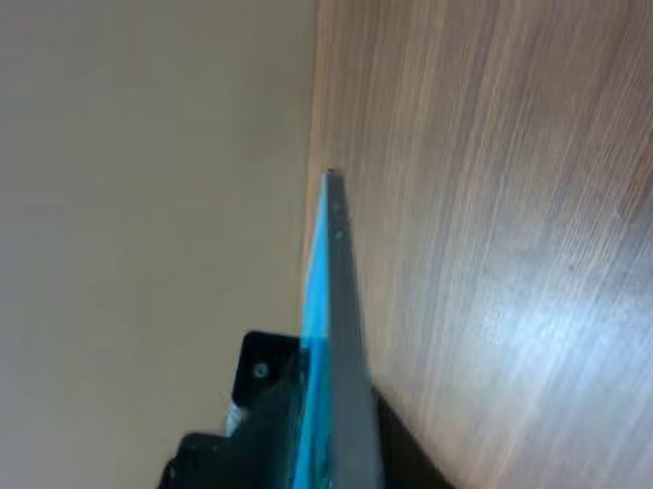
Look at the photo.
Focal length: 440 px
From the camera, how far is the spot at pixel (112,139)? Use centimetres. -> Roughly 43.7 centimetres.
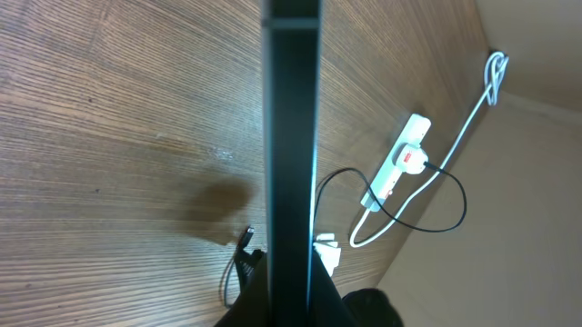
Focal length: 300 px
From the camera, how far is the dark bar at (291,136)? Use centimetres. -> Roughly 5.4 centimetres.
